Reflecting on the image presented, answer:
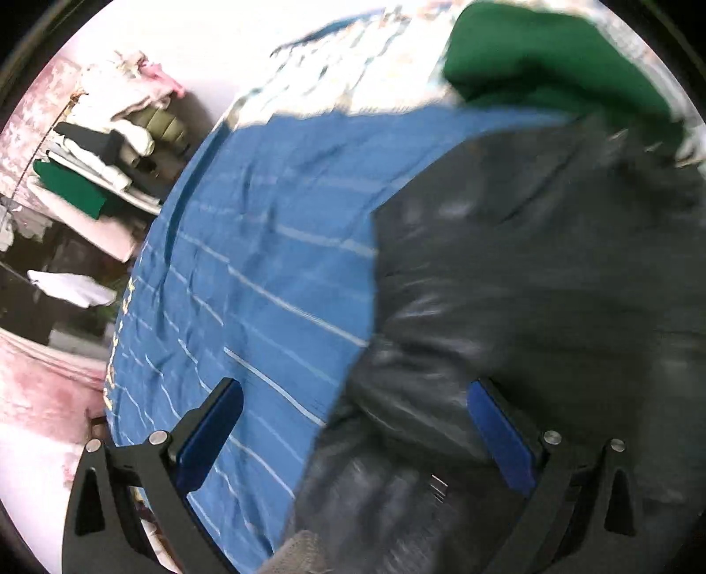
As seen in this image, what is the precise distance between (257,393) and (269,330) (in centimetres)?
5.5

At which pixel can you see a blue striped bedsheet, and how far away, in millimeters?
(265, 274), 250 millimeters

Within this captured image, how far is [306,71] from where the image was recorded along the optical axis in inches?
18.16

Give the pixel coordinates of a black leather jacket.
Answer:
(530, 286)

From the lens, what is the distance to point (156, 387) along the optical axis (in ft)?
0.933

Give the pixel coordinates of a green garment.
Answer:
(551, 57)

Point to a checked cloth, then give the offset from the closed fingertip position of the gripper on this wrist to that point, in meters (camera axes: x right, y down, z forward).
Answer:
(353,66), offset (-0.006, -0.476, 0.242)

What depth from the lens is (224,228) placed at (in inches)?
12.91

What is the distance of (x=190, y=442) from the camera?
0.060m

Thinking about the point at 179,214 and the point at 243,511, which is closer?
the point at 243,511

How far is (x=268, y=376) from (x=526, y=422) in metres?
0.188

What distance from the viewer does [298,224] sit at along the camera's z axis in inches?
10.10

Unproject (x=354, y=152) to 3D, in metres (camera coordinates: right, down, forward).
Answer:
(-0.002, -0.159, 0.264)

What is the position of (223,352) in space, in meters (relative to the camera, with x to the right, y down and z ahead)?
(-0.132, 0.053, 0.241)

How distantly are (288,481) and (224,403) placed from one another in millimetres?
126

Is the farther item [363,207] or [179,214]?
[179,214]

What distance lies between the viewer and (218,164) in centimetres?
43.9

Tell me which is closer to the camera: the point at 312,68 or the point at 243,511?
the point at 243,511

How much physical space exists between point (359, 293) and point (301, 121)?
0.336 metres

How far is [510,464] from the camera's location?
0.061m

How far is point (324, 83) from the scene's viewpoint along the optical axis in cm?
38.7
